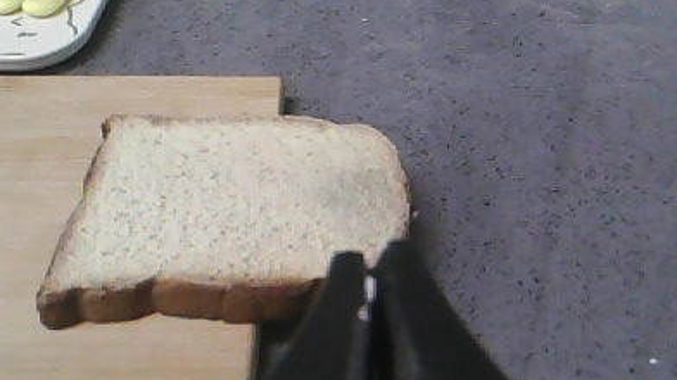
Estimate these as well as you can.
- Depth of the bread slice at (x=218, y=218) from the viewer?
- 341 millimetres
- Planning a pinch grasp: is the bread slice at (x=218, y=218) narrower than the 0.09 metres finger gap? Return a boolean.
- false
